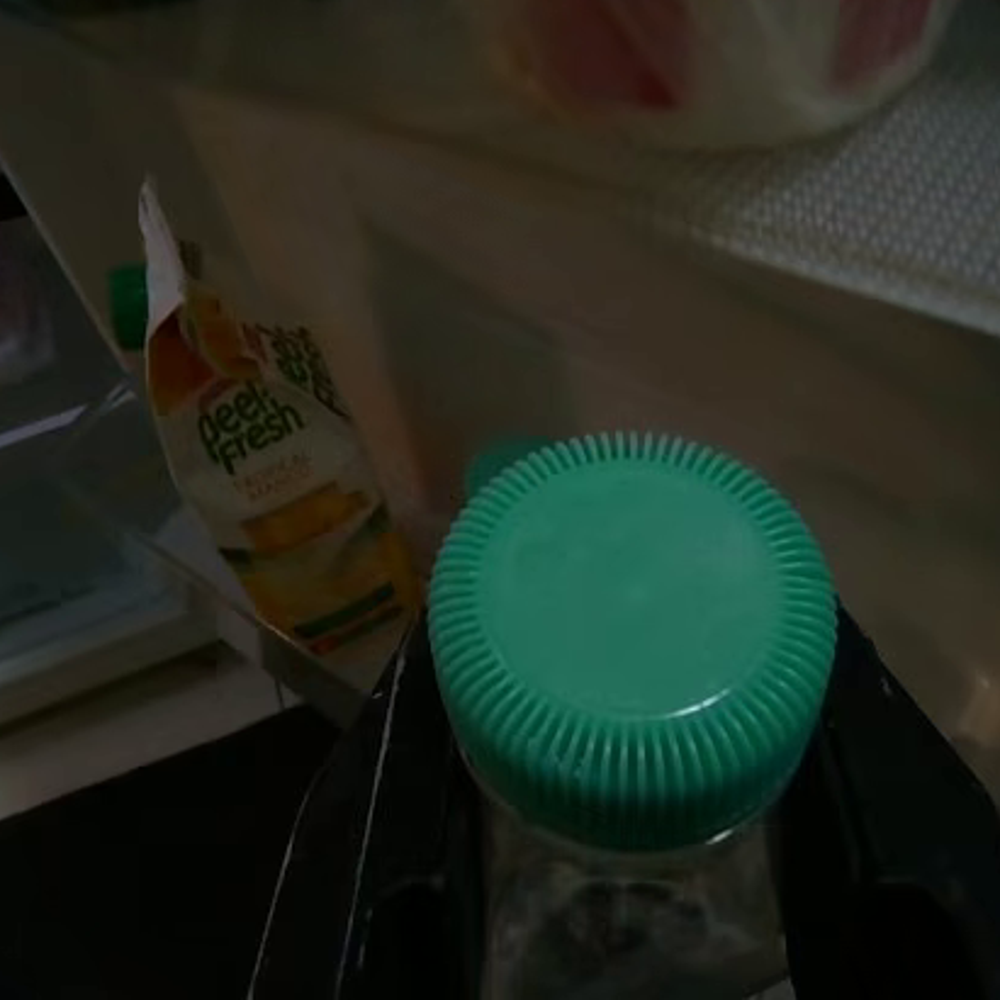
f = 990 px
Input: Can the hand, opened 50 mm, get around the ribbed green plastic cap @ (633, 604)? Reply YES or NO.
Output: YES.
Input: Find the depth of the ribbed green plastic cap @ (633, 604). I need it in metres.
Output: 0.070 m.
